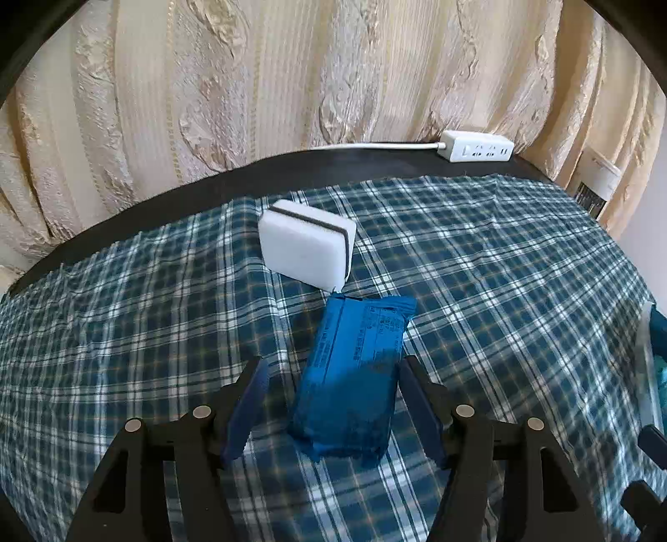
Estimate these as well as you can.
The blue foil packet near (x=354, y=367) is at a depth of 12 centimetres.
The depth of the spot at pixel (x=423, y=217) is 23 centimetres.
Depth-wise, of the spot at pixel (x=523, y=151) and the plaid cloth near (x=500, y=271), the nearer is the plaid cloth near (x=500, y=271).
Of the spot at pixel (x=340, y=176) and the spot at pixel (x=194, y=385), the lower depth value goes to the spot at pixel (x=194, y=385).
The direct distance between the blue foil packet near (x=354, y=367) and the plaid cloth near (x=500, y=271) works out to 16 centimetres.
